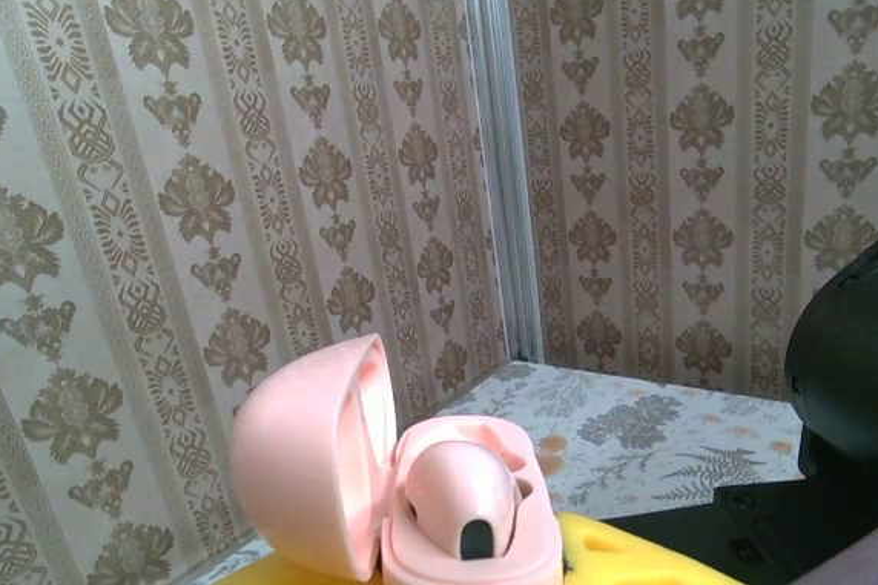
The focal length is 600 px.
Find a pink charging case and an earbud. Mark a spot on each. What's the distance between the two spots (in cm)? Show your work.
Pink charging case: pixel (320, 461), depth ≈ 5.9 cm
Earbud: pixel (462, 492), depth ≈ 6.2 cm
Gap across the image ≈ 1.5 cm
Depth gap = 6.2 - 5.9 = 0.3 cm
Total distance = sqrt(gap across the image^2 + depth gap^2) = sqrt(1.5^2 + 0.3^2) = 1.5 cm
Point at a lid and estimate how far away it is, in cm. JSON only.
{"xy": [316, 427], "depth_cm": 6.1}
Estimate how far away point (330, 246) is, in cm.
61.8
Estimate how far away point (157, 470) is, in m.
0.497
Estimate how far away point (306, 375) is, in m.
0.071
